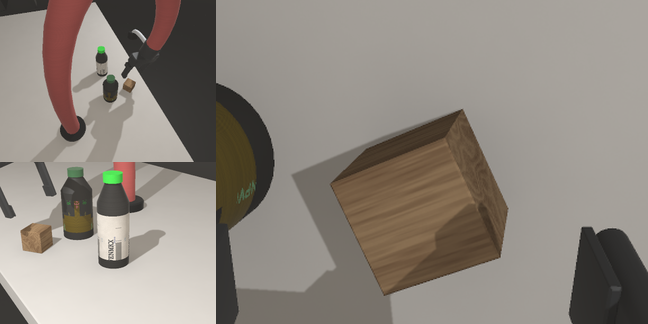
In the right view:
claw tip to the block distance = 45 mm
